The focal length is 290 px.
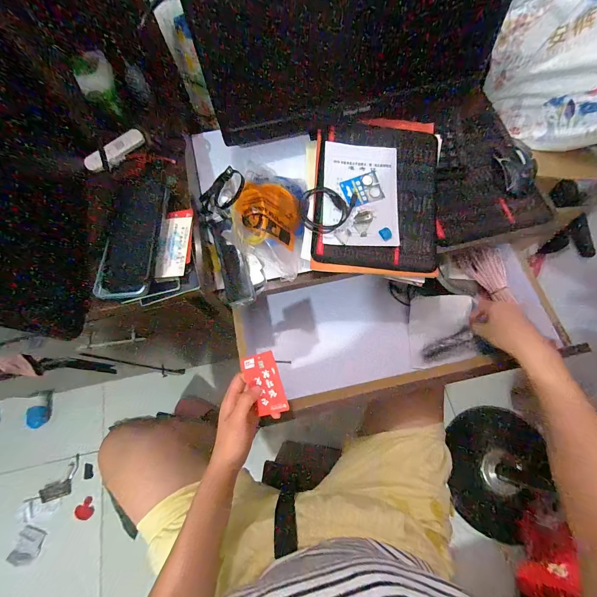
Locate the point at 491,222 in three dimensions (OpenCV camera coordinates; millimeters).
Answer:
(348, -137, 518)

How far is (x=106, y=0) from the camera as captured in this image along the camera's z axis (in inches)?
14.49

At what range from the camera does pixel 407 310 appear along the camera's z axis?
1.896 ft

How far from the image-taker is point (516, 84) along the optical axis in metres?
0.54

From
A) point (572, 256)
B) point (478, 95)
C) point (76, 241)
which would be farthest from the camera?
point (572, 256)

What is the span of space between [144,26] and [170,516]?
0.76 m

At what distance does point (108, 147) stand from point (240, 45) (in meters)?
0.24

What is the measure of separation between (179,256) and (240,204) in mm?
135

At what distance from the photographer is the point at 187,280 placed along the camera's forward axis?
377 mm

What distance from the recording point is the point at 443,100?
1.621 feet

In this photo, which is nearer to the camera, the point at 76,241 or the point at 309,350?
the point at 76,241

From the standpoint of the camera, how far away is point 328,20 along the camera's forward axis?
40.1cm

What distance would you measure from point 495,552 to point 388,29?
122.2 cm

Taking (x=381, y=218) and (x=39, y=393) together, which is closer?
(x=381, y=218)

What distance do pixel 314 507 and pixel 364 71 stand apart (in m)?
0.68

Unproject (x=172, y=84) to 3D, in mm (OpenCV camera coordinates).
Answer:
(-204, -348, 467)

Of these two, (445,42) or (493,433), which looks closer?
(445,42)

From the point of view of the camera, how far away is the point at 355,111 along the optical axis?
0.48 meters

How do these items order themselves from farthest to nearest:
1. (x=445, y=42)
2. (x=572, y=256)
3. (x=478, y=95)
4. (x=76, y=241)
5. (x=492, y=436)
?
1. (x=492, y=436)
2. (x=572, y=256)
3. (x=478, y=95)
4. (x=445, y=42)
5. (x=76, y=241)

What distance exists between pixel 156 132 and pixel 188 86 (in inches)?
3.71

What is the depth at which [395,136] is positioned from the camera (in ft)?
1.65

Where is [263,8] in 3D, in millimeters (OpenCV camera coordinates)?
(-45, -374, 370)

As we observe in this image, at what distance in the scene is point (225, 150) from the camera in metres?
0.52
